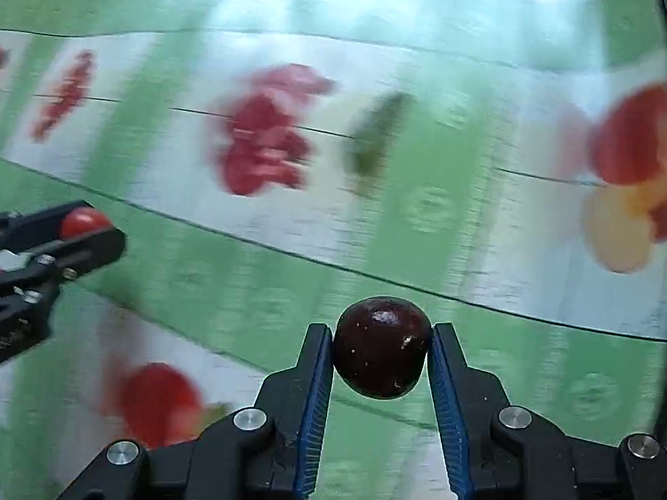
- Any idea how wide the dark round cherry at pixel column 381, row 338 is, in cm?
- Approximately 2.6 cm.
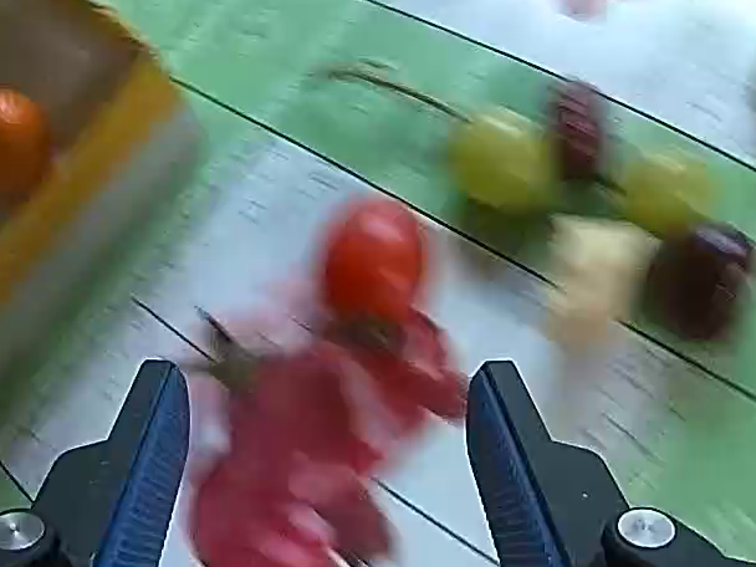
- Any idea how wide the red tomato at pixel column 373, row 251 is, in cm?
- Approximately 2.6 cm.
